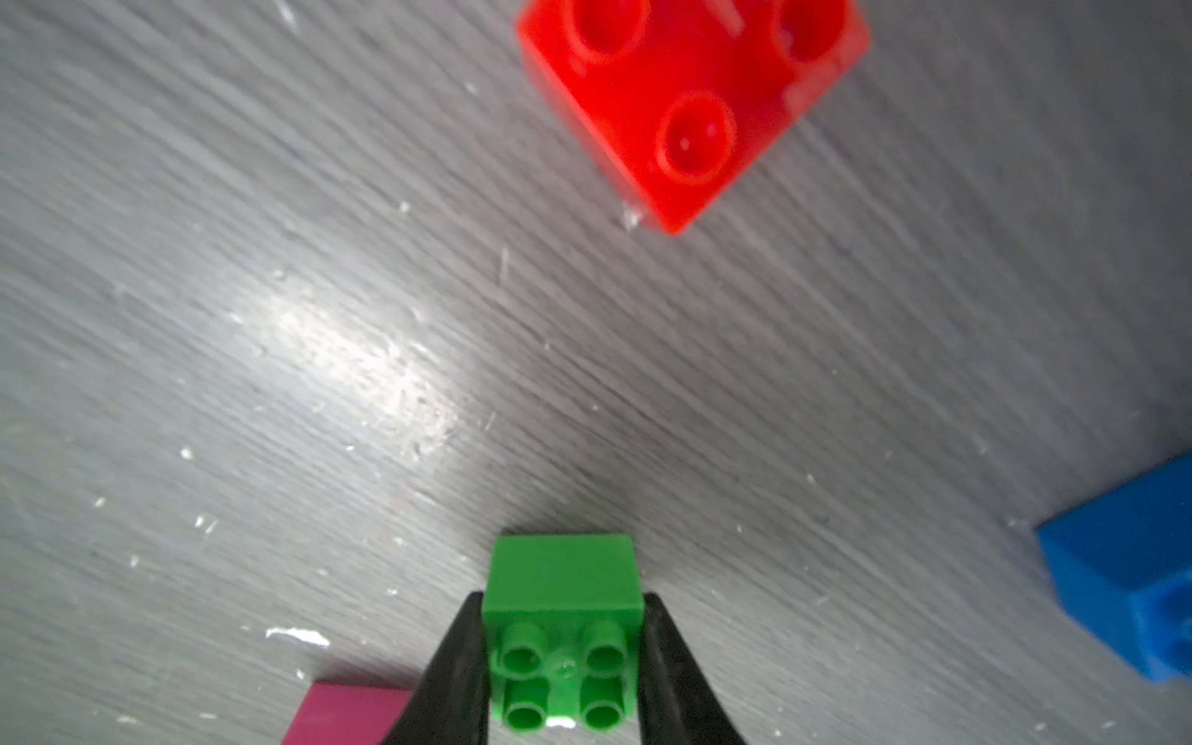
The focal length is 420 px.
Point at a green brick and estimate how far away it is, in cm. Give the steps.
Location: (565, 606)
Edge pixels: (485, 634), (640, 633)
Apparent span = sqrt((640 - 485)**2 + (634 - 633)**2) = 155 px
Actual span ~ 2.9 cm
Distance = focal length * actual span / apparent span = 420 * 2.9 / 155 = 7.9 cm
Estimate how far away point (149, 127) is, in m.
0.067
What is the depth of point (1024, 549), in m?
0.099
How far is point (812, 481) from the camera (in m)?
0.092
